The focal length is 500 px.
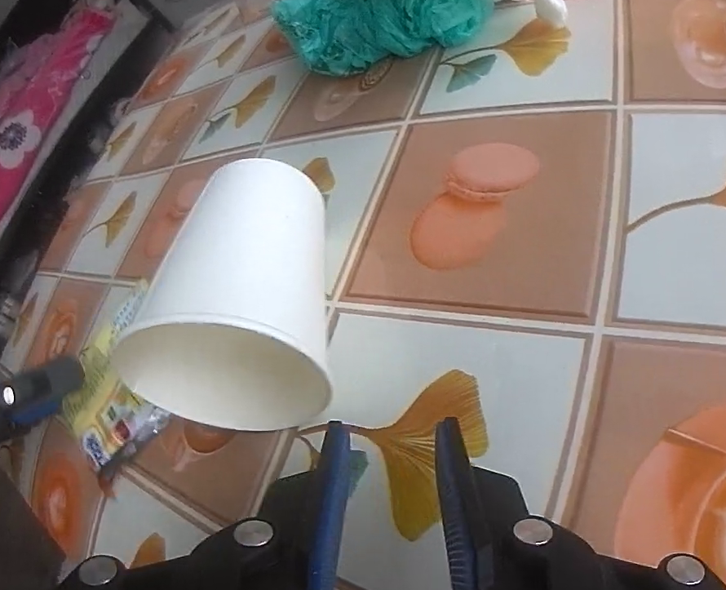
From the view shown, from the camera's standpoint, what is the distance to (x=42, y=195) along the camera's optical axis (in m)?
1.75

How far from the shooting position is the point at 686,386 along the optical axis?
0.11 m

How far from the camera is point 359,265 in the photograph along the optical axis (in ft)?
0.65

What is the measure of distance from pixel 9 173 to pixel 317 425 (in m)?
1.93

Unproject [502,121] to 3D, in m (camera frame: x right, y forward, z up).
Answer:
(0.058, 0.198, 0.074)

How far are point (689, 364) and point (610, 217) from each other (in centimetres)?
5.7

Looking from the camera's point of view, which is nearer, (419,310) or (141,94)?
(419,310)

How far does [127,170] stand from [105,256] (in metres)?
0.10

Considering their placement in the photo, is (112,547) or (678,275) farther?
(112,547)

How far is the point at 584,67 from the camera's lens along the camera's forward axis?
0.620 ft

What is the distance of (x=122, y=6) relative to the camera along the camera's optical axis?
1.80 metres

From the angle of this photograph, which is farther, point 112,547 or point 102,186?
point 102,186

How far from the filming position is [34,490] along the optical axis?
25.5cm

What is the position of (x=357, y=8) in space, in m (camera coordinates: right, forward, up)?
(-0.005, 0.249, 0.160)

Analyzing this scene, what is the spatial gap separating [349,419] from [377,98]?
171mm

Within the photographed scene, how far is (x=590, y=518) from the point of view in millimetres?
110

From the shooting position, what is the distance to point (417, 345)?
16.5cm

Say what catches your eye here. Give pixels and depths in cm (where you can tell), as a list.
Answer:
- green crumpled bag [380,12]: 24.0 cm
- cup [241,318]
